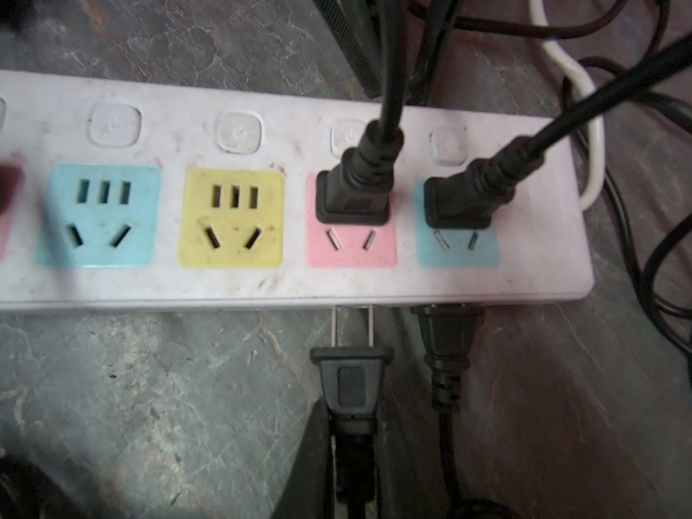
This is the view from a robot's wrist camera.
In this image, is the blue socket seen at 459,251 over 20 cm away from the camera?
No.
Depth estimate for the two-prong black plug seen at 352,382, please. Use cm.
8.9 cm.
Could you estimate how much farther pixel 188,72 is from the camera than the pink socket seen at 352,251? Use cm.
4.1 cm.
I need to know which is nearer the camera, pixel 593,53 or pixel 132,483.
Pixel 132,483.
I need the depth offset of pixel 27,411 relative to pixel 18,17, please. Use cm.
-2.7 cm.
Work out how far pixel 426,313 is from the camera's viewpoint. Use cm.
11.0 cm.
